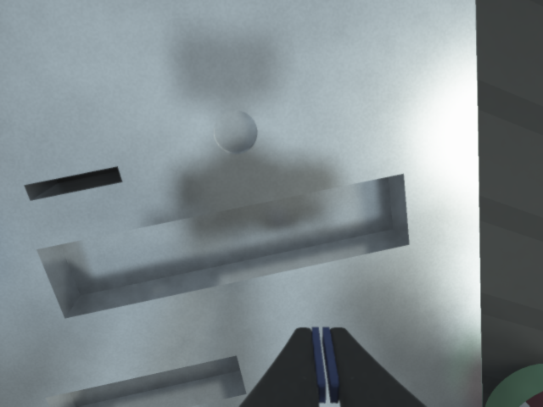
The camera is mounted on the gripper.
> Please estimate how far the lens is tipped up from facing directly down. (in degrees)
19°
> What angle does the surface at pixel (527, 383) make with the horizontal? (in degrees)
90°
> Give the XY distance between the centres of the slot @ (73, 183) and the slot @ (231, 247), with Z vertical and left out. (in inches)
2 inches
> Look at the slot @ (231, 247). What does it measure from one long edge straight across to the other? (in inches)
1 inch
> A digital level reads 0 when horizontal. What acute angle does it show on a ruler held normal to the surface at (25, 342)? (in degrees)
90°
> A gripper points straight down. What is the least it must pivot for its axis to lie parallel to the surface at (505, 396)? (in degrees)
0°
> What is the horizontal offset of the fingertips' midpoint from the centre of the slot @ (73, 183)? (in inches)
3 inches
